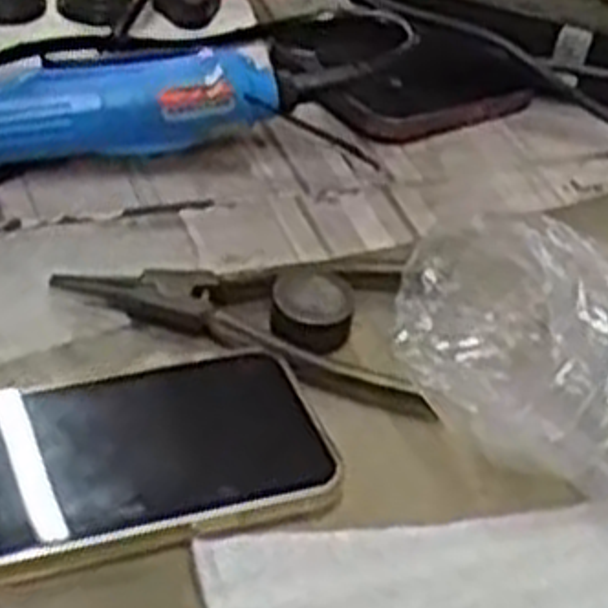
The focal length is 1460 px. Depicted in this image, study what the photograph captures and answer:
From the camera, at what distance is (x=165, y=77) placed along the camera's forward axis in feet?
1.891

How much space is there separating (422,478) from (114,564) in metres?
0.109

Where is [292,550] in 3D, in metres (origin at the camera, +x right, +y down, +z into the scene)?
(-0.004, 0.075, 0.453)

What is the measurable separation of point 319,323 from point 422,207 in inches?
3.93

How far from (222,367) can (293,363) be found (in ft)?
0.090

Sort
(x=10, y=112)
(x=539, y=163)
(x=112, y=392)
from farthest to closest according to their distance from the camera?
(x=539, y=163), (x=10, y=112), (x=112, y=392)

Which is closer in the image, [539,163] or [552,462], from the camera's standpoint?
[552,462]

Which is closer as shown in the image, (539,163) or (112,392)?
(112,392)

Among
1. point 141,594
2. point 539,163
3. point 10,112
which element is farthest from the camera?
point 539,163

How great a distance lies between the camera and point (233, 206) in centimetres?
59.6

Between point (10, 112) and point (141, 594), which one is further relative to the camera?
point (10, 112)

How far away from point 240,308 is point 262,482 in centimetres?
9.3

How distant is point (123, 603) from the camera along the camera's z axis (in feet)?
1.435

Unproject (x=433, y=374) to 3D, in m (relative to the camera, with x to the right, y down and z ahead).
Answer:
(0.044, 0.024, 0.501)

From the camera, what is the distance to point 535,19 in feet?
2.148

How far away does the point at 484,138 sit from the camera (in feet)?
2.138

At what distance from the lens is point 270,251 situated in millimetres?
576

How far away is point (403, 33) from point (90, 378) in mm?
213

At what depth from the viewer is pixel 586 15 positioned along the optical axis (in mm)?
666

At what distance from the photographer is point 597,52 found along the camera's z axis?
664mm

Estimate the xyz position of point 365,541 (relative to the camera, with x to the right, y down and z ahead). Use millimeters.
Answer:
(19, 73, 461)

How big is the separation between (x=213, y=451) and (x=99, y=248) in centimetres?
11.9

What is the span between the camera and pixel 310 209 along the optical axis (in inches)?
23.66
